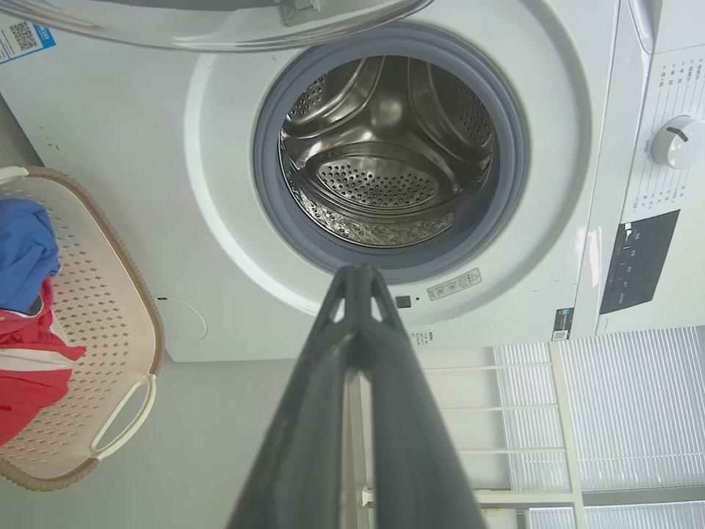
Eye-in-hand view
Q: Depth-wise, which is further back, the spot at pixel 412,135 or the spot at pixel 158,122? Tell me briefly.
A: I think the spot at pixel 412,135.
Q: Give an estimate of the distance between the spot at pixel 413,117 and the spot at pixel 412,135. Use millimeters. Tell me briefly.
A: I'd say 40 millimeters.
Q: From this vantage point, how far off is the spot at pixel 40,258 (millimeters)? Tell me briefly.
A: It's roughly 355 millimeters from the lens.
Q: How far is the spot at pixel 40,258 away from the spot at pixel 26,394 (millimeters)? Tell me briefly.
A: Just about 195 millimeters.
Q: How far is the spot at pixel 26,394 from where the picture was taken (millimeters)? Tell me briefly.
A: I'd estimate 428 millimeters.
Q: How far into the scene is the spot at pixel 205,290, counting from the camera (millimeters)? Tell me briefly.
A: Roughly 586 millimeters.
Q: Check: the spot at pixel 413,117 nearer than 400 millimeters to camera?
A: no
Q: Guess how far the spot at pixel 288,245 is from the lens. Use millimeters. Tell me briefly.
A: Approximately 540 millimeters.
